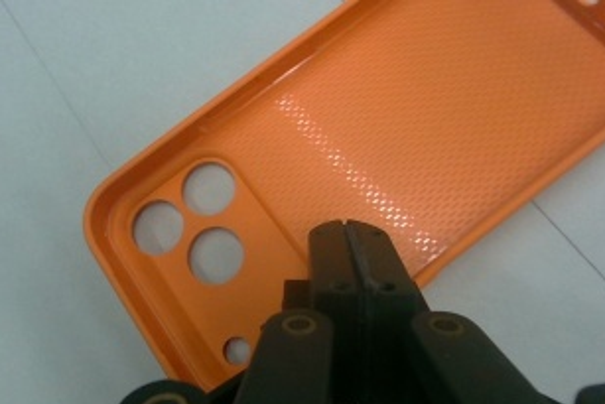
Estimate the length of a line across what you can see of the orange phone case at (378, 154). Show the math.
Actual size ≈ 7.6 cm
Edges: (294, 39), (454, 257)
Size in the image = √((454 − 294)² + (257 − 39)²) = 270 px
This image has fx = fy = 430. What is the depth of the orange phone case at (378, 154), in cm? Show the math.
Distance = focal length × actual size ÷ size in the image = 430 × 7.6 ÷ 270 = 12.1 cm
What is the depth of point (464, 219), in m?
0.12
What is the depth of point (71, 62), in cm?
14.8
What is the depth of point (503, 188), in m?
0.12
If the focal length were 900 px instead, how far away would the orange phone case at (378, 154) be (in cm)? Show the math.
Distance = focal length × actual size ÷ size in the image = 900 × 7.6 ÷ 270 = 25.3 cm
